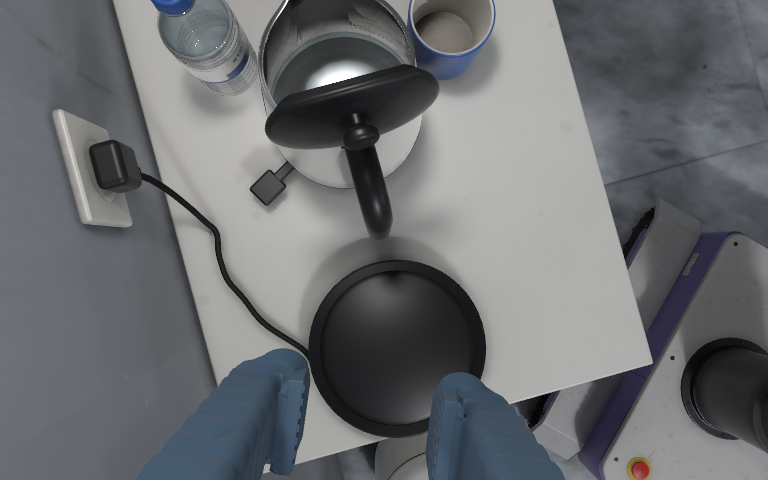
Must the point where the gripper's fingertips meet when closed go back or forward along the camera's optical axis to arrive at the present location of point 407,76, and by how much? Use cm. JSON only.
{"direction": "forward", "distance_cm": 10.2}

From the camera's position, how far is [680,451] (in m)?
1.283

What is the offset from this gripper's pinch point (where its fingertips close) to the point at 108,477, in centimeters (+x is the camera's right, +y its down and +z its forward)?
(-16.4, 6.8, 11.7)

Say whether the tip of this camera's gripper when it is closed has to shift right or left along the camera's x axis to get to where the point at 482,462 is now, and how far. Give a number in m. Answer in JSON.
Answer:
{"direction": "right", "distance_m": 0.038}

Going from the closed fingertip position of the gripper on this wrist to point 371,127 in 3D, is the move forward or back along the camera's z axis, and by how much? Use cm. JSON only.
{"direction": "forward", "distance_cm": 11.8}

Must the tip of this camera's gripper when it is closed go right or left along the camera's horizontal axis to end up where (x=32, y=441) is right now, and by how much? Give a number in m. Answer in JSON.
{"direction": "left", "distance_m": 0.174}

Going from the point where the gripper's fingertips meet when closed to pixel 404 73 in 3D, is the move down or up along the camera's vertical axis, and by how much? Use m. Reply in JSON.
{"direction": "up", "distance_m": 0.178}

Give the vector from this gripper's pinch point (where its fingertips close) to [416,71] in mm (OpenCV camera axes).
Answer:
(27, -180, 103)

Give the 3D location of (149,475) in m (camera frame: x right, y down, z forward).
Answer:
(-0.052, 0.052, 0.146)

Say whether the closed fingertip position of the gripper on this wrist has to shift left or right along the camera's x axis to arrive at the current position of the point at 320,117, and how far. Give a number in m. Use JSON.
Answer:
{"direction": "left", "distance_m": 0.032}

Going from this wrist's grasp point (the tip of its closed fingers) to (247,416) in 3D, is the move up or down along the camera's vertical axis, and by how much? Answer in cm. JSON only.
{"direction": "up", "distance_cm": 2.3}

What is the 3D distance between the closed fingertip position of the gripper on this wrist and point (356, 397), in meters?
0.392

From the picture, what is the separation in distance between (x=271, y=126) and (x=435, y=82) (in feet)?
0.351

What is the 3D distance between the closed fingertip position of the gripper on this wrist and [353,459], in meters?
1.286

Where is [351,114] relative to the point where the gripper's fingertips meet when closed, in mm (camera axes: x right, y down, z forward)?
(-13, -158, 123)

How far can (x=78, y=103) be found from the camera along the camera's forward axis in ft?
1.732

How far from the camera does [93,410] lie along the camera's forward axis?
414 millimetres

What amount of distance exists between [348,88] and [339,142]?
0.251 ft

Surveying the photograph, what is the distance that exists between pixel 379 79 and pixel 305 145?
0.282 feet

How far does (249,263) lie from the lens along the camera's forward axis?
0.691 meters
